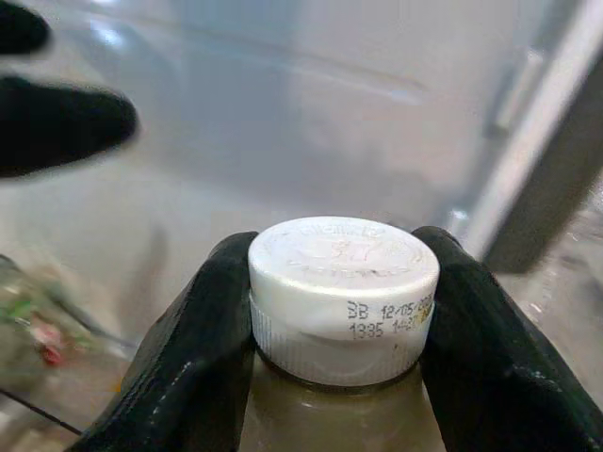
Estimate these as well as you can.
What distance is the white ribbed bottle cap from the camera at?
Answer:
6.1 centimeters
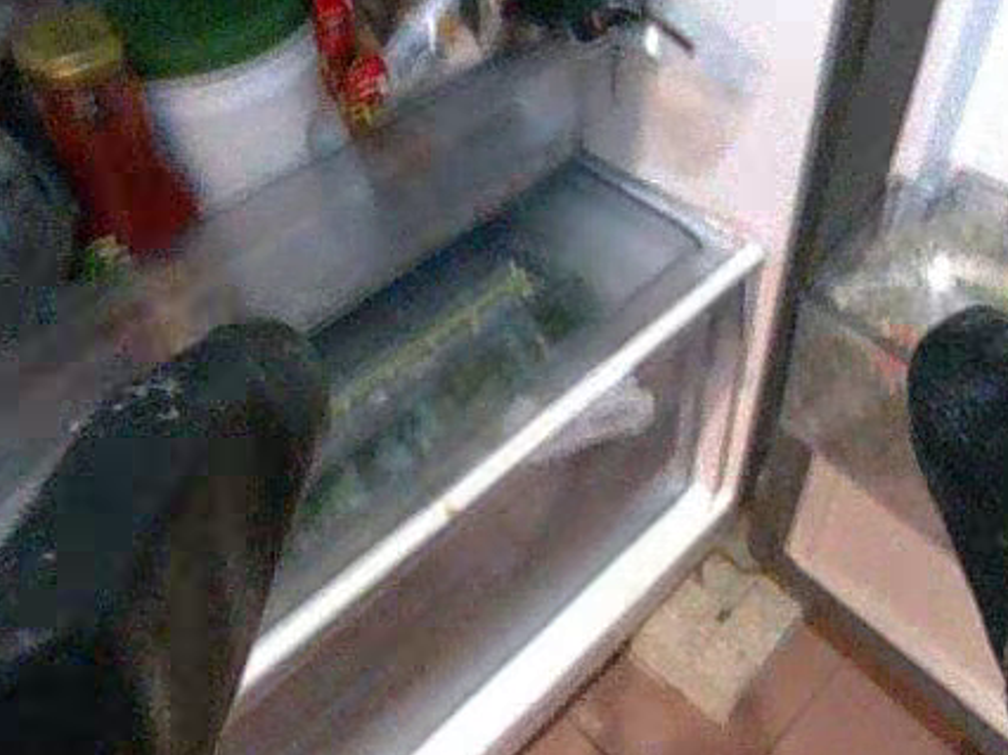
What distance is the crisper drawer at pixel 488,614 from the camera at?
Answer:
61.7 centimeters
